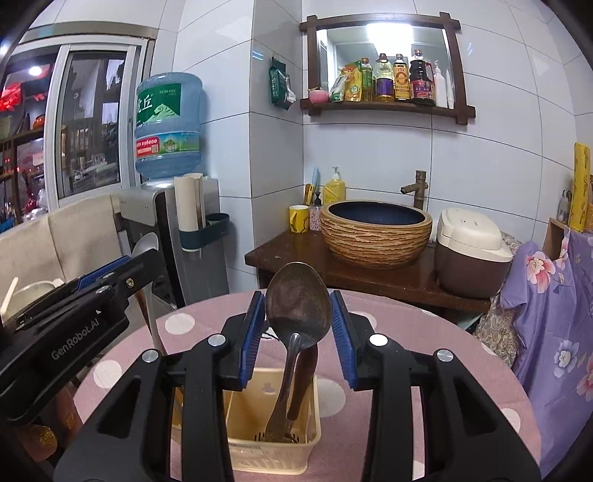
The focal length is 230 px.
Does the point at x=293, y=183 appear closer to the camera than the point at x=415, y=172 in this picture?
no
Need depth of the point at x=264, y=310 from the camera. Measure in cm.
The depth of the point at x=264, y=310 is 11.3cm.
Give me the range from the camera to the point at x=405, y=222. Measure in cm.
The point at x=405, y=222 sits 78.6cm from the camera.
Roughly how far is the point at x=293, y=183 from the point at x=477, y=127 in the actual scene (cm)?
From the point at x=293, y=183 to the point at x=477, y=127 it is 87.2cm.
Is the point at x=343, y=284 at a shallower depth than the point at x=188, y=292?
yes
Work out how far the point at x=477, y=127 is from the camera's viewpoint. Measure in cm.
The depth at the point at x=477, y=127 is 63.8cm.
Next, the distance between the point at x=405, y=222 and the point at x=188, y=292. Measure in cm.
Straight-line distance, the point at x=405, y=222 to the point at x=188, y=292: 84.5cm.
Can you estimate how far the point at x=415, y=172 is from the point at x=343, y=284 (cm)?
The segment joining the point at x=343, y=284 and the point at x=415, y=172 has a length of 59.1cm.
